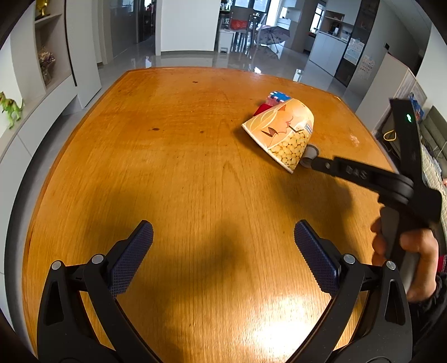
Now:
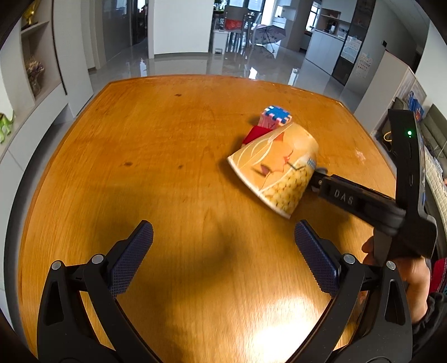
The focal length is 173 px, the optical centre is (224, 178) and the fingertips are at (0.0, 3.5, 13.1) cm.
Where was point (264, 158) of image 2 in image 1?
[271, 123]
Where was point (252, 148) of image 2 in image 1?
[261, 116]
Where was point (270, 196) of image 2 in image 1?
[276, 152]
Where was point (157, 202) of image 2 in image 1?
[183, 155]
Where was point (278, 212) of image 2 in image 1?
[283, 165]
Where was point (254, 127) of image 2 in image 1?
[261, 105]
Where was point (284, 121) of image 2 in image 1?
[286, 100]
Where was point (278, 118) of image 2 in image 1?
[281, 100]
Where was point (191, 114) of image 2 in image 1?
[208, 96]
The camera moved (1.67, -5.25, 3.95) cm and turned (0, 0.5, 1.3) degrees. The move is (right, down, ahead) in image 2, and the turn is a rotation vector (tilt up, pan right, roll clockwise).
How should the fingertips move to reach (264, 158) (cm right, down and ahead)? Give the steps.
Match in image 1: (271, 123)
Lens distortion: too large to triangulate
Depth ≈ 17.1 cm
Right of the camera ≈ 4.1 cm
Down from the camera ≈ -2.1 cm
Offset = (right, down, depth) − fingertips = (4.1, -2.1, 17.1) − (0.0, 3.5, 13.1) = (4.1, -5.6, 4.0) cm
Would closing now pinch that exact spot? no
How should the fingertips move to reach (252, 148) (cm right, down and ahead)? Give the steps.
Match in image 1: (261, 116)
Lens distortion: too large to triangulate
Depth ≈ 18.0 cm
Right of the camera = (x − centre x) × depth / focal length = (252 − 224) × 18.0 / 173 = 2.9 cm
Down from the camera = (y − centre y) × depth / focal length = (148 − 178) × 18.0 / 173 = -3.1 cm
Offset = (right, down, depth) − fingertips = (2.9, -3.1, 18.0) − (0.0, 3.5, 13.1) = (2.9, -6.6, 4.9) cm
Would closing now pinch that exact spot? no
